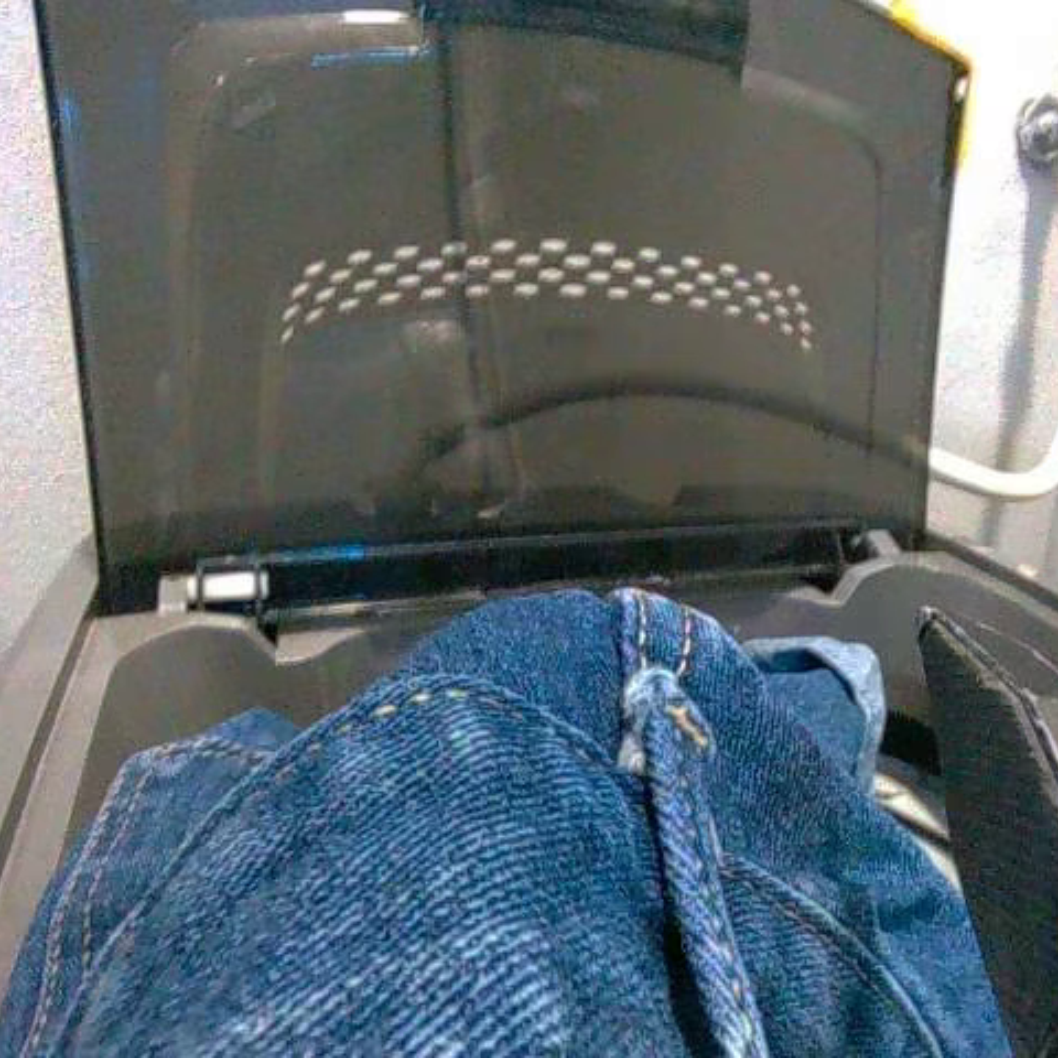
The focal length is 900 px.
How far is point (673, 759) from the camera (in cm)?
9.3
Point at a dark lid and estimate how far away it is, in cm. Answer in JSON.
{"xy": [444, 270], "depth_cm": 40.1}
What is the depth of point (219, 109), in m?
0.348
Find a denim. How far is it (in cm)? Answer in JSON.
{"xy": [589, 832], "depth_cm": 8.0}
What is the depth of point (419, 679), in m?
0.089
